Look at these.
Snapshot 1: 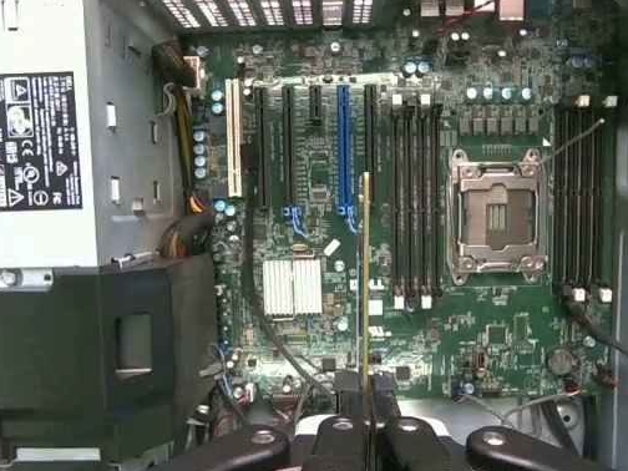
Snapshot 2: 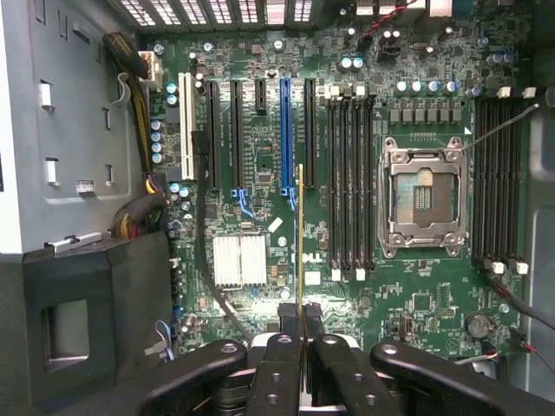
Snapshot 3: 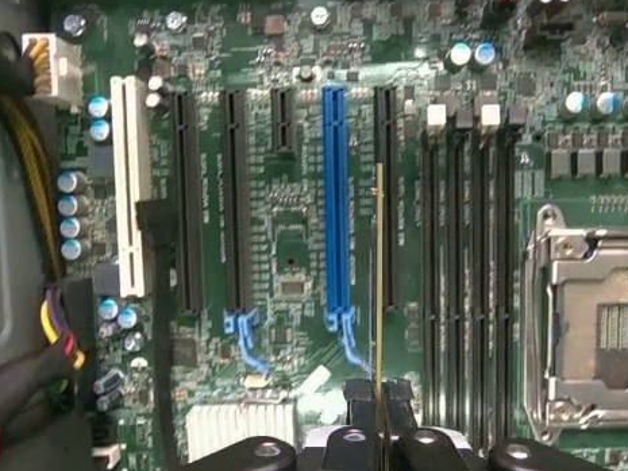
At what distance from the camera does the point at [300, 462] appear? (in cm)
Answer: 10.5 centimetres
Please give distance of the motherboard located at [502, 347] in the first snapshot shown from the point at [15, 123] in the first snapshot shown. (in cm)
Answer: 35.3 centimetres
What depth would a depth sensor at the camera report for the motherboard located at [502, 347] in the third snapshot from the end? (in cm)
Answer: 37.9 centimetres
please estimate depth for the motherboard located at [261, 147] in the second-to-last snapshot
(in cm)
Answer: 29.1 centimetres
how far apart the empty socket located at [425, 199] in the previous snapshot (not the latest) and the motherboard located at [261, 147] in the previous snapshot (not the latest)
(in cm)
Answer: 14.7 centimetres
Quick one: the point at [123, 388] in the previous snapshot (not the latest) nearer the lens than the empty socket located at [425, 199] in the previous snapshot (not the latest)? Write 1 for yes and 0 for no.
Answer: 1
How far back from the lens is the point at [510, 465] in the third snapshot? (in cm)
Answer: 9.5 centimetres
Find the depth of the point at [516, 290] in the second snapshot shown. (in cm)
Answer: 29.9 centimetres
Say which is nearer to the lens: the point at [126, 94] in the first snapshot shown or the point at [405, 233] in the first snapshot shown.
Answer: the point at [126, 94] in the first snapshot shown
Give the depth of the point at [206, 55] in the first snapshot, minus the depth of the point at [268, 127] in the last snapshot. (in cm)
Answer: 15.4 centimetres
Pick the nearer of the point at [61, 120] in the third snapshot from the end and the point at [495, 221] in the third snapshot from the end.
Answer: the point at [61, 120] in the third snapshot from the end
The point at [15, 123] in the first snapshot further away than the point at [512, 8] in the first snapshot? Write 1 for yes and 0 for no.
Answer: 0
